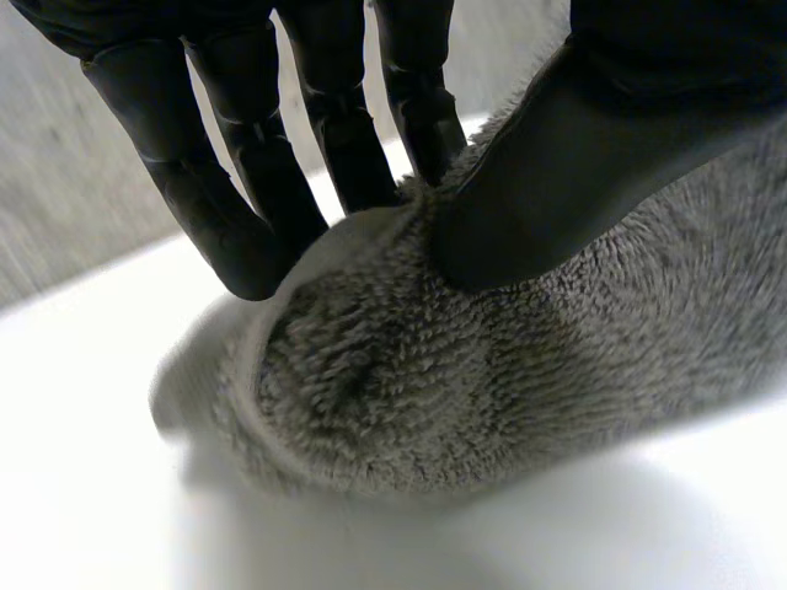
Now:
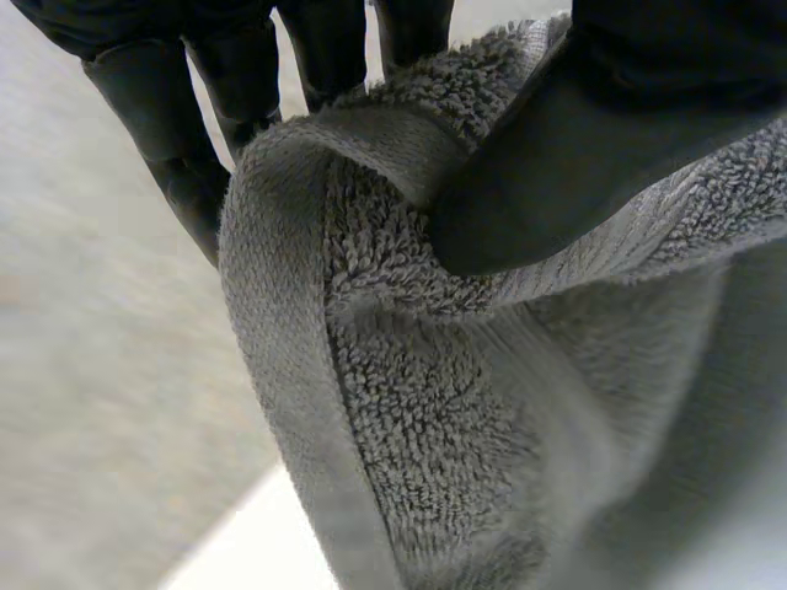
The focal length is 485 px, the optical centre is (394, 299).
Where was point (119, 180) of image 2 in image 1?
out of view
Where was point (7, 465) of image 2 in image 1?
out of view
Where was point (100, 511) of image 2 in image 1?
out of view
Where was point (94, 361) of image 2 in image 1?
out of view
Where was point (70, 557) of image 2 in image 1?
out of view
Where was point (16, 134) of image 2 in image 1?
out of view
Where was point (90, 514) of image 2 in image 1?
out of view
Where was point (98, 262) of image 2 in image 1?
out of view
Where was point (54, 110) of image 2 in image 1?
out of view
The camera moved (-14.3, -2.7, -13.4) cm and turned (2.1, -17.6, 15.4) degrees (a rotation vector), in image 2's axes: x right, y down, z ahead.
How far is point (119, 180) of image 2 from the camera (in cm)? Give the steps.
In image 1: out of view, so can't triangulate
Depth by eye ≈ 63.0 cm
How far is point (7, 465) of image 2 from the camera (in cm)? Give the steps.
In image 1: out of view, so can't triangulate
Depth by eye ≈ 56.5 cm
